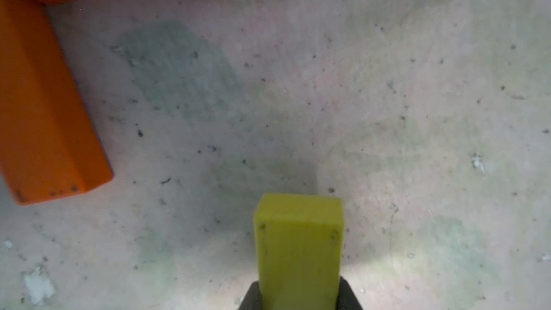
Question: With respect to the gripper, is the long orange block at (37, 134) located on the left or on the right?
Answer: That's left.

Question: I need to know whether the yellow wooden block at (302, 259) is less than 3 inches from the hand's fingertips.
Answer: yes

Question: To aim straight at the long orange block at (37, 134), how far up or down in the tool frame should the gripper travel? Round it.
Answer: About 2 inches up.

